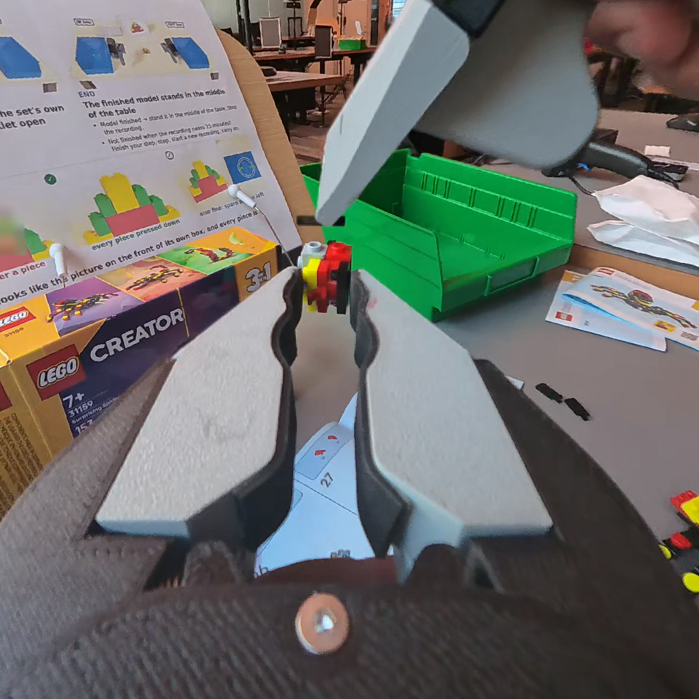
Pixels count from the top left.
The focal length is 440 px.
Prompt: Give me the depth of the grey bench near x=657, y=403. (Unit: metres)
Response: 0.371 metres

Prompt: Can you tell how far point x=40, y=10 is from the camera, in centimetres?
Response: 26.3 centimetres

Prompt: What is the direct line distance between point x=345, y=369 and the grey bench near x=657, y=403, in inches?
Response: 9.9 inches

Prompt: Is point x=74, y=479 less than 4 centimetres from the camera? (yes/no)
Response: No

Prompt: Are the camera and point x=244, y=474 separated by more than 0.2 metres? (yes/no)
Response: No

